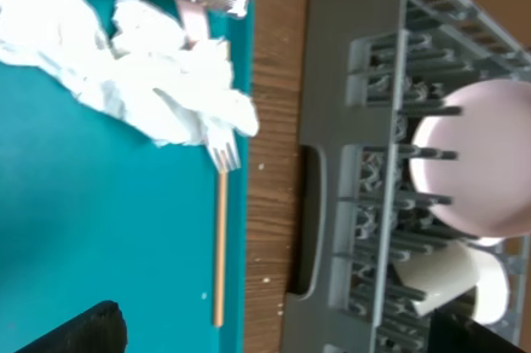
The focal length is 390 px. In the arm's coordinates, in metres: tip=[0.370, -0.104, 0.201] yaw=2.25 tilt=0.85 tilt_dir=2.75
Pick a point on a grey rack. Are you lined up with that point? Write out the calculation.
Grey rack: pixel (399, 17)
Spot straight below the gripper: (38, 215)
Gap right in the image ≈ 0.243 m
Gap up in the image ≈ 0.153 m
Image right, in the arm's axes = (cos(yaw), sin(yaw)) = (cos(2.25), sin(2.25)) = (-0.628, 0.778)
Image up, in the arm's axes = (-sin(yaw), cos(yaw)) = (-0.778, -0.628)
Move = gap right × image right + gap up × image up = 0.243 × (-0.628, 0.778) + 0.153 × (-0.778, -0.628) = (-0.272, 0.093) m
Target = tip + move = (0.370, -0.104) + (-0.272, 0.093) = (0.098, -0.011) m
Distance to move = √((-0.272)² + 0.093²) = 0.287 m
Lined up (within 0.02 m)? 0.287 ≥ 0.02, so no
